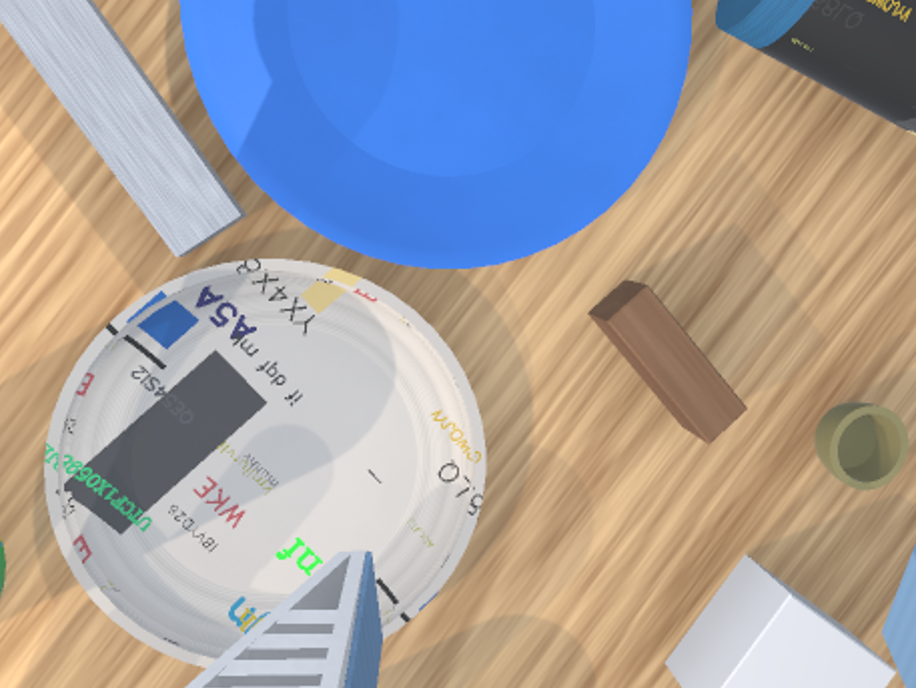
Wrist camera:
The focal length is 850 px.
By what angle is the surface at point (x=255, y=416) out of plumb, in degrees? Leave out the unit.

90

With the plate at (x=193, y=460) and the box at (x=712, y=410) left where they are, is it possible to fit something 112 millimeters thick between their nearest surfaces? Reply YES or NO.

NO

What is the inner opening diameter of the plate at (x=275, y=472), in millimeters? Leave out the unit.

152

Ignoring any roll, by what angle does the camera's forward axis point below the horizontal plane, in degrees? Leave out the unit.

79

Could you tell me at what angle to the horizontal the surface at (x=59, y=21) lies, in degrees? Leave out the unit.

0

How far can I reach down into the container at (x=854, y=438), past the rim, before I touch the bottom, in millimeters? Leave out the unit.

15

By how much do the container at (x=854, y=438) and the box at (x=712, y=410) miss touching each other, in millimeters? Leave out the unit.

47

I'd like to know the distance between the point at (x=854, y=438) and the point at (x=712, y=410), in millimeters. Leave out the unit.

87

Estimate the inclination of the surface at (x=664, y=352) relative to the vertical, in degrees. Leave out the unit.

90

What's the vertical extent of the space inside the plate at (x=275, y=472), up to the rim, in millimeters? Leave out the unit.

13

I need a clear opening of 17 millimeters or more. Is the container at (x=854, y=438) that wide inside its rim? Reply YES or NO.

YES

